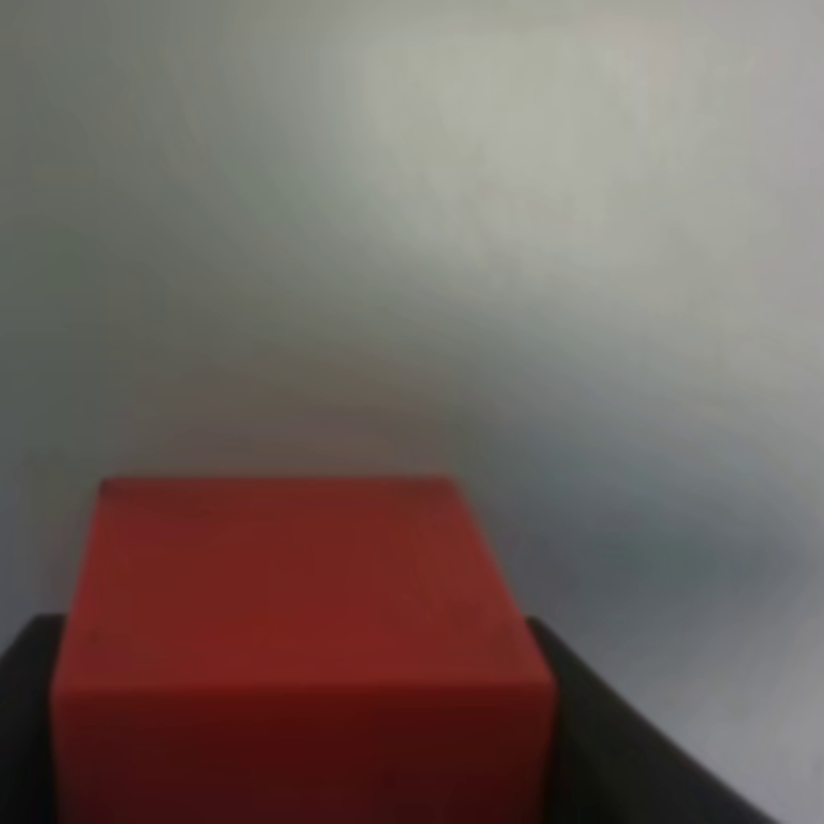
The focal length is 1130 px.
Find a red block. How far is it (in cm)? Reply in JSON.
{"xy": [303, 651], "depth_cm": 9.3}
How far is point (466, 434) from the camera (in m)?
0.13
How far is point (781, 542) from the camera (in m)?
0.13
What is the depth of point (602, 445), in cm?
12.7
